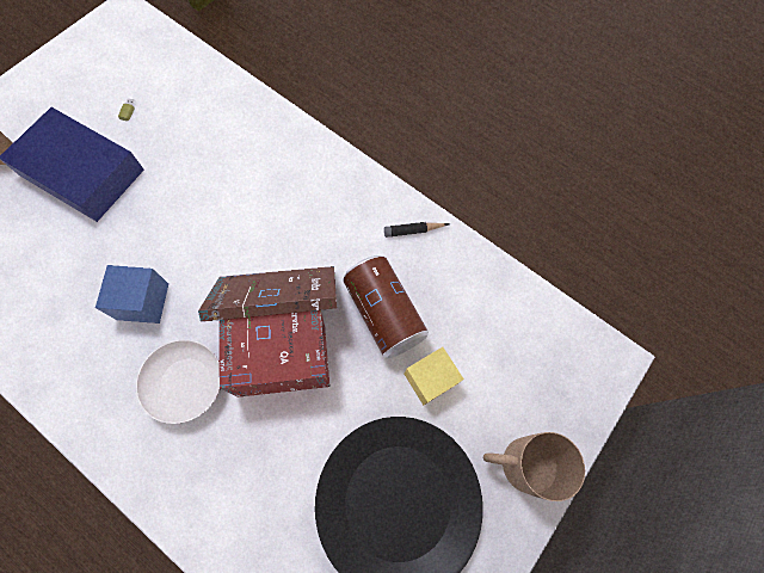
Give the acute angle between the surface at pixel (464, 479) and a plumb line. 67 degrees.
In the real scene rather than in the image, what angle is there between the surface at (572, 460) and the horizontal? 89 degrees.
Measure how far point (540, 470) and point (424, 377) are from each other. 0.184 metres.
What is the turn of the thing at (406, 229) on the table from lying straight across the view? 9 degrees.
